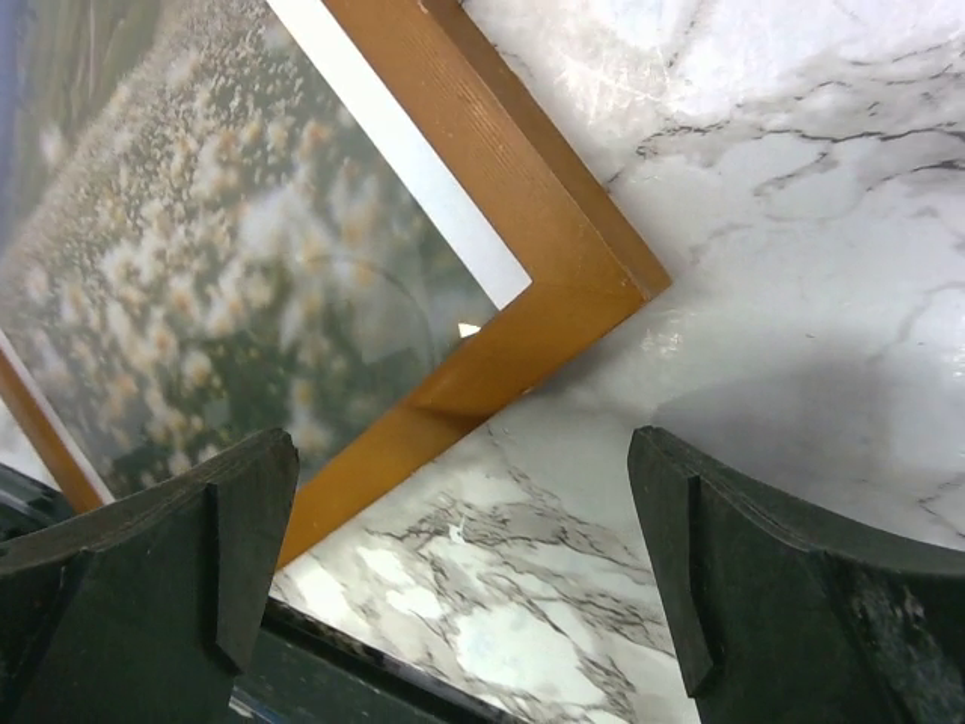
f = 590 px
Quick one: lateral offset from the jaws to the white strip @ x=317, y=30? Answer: The left-right offset of the white strip @ x=317, y=30 with respect to the end effector is 38 millimetres to the left.
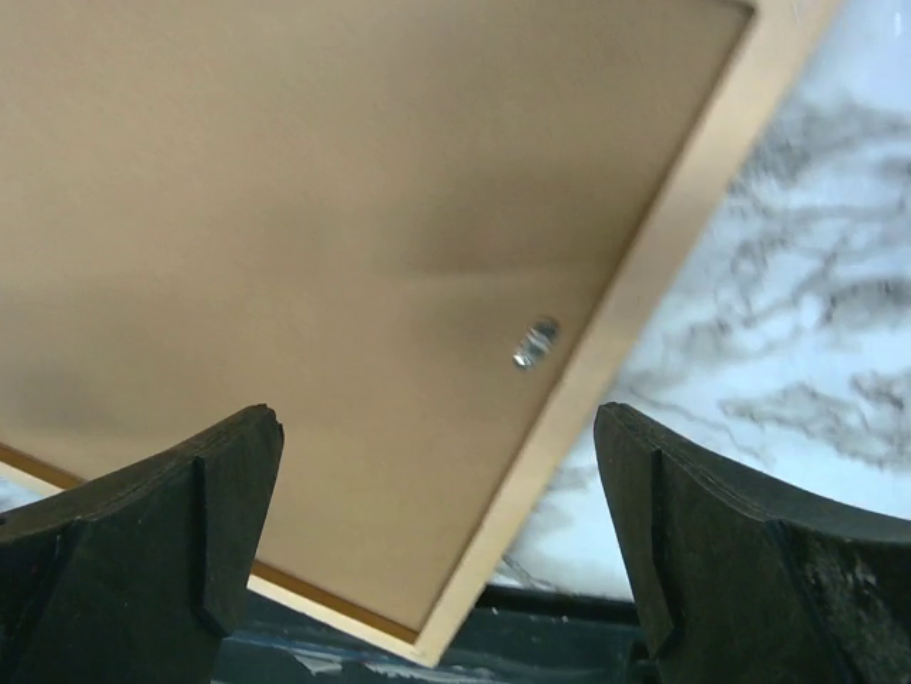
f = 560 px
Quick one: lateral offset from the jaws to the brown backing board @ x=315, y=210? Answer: The left-right offset of the brown backing board @ x=315, y=210 with respect to the end effector is 45 millimetres to the left.
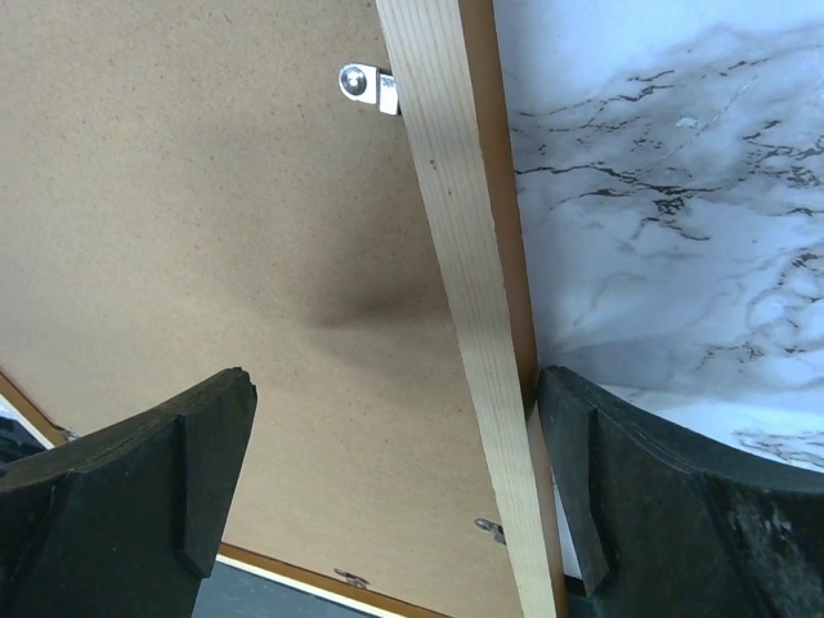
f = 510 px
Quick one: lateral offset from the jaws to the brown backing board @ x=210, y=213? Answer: The left-right offset of the brown backing board @ x=210, y=213 with respect to the end effector is 58 millimetres to the left.
